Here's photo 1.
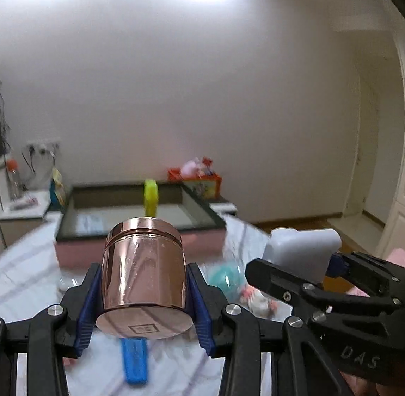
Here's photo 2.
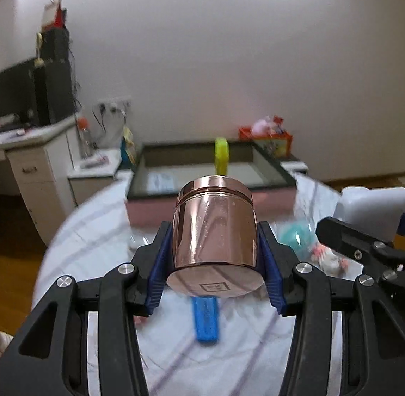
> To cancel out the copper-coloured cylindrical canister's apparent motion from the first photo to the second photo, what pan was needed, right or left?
right
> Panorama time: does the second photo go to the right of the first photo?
no
